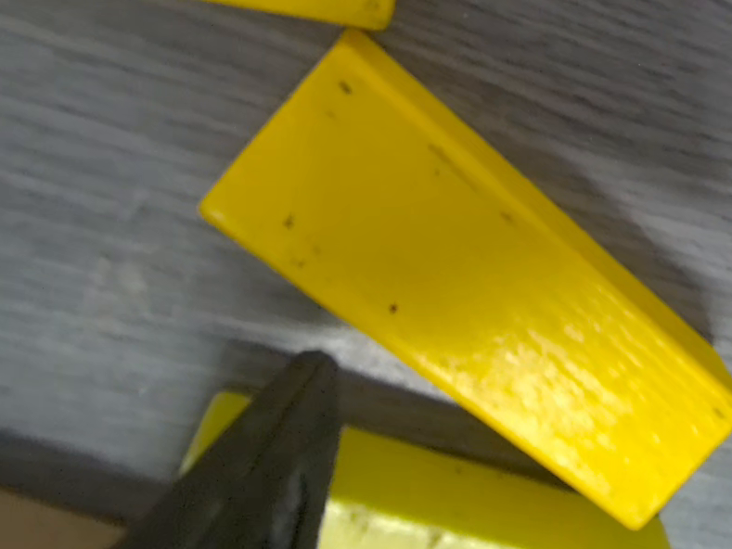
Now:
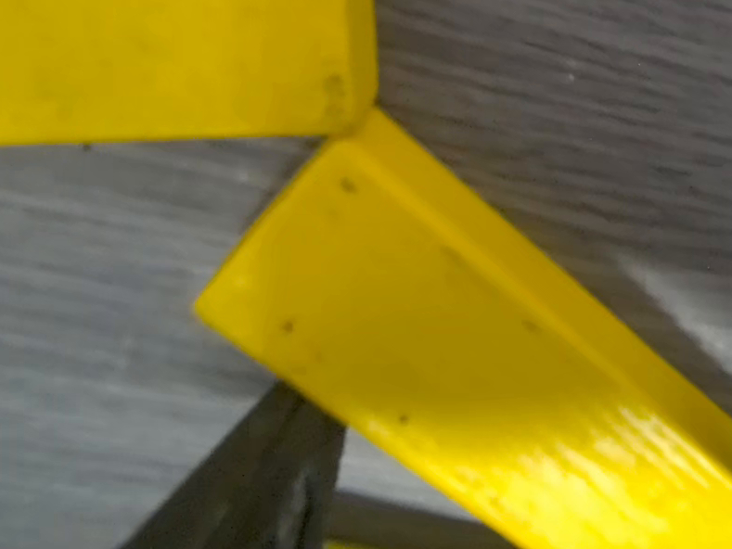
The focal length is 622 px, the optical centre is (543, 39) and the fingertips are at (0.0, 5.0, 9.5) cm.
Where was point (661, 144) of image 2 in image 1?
[650, 48]
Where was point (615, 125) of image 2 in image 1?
[612, 26]
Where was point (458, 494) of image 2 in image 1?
[439, 379]
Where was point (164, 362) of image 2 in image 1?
[169, 217]
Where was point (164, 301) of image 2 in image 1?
[178, 155]
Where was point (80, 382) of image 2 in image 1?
[80, 231]
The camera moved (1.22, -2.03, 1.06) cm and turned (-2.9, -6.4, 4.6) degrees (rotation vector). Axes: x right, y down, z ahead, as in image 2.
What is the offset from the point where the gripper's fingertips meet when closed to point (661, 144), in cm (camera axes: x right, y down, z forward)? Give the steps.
Match in image 1: (650, 48)
Lens distortion: small
Corrected for the turn = (650, 48) rotated by (2.9, 6.4, -4.6) degrees = (722, 5)
Disparity in y = 5 - 144 = -139 px
Pixels from centre = 5 - 39 = -34 px
Depth = (focal length * move down - pixels from centre * move ahead) / disparity = (622 * (-2.03) - (-34) * 1.06) / (-139) = (-1262.66 - (-36.04)) / (-139) = -1226.62 / (-139) = 8.8 cm
Right of the camera = (x - centre x) * depth / focal length = (661 - 543) * 8.8 / 622 = 1.7 cm
Down from the camera = (y - centre y) * depth / focal length = (144 - 39) * 8.8 / 622 = 1.5 cm
From the fingertips = (right, down, depth) - fingertips = (1.7, 1.5, 8.8) - (0.0, 5.0, 9.5) = (1.7, -3.5, -0.7) cm
Would the fingertips close on that exact spot? no
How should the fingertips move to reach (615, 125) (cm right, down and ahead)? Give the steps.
Match in image 1: (612, 26)
Lens distortion: small
Corrected for the turn = (612, 26) rotated by (2.9, 6.4, -4.6) degrees = (681, -15)
Disparity in y = -15 - 125 = -140 px
Pixels from centre = -15 - 39 = -54 px
Depth = (focal length * move down - pixels from centre * move ahead) / disparity = (622 * (-2.03) - (-54) * 1.06) / (-140) = (-1262.66 - (-57.24)) / (-140) = -1205.42 / (-140) = 8.6 cm
Right of the camera = (x - centre x) * depth / focal length = (615 - 543) * 8.6 / 622 = 1.0 cm
Down from the camera = (y - centre y) * depth / focal length = (125 - 39) * 8.6 / 622 = 1.2 cm
From the fingertips = (right, down, depth) - fingertips = (1.0, 1.2, 8.6) - (0.0, 5.0, 9.5) = (1.0, -3.8, -0.9) cm
Would the fingertips close on that exact spot? no
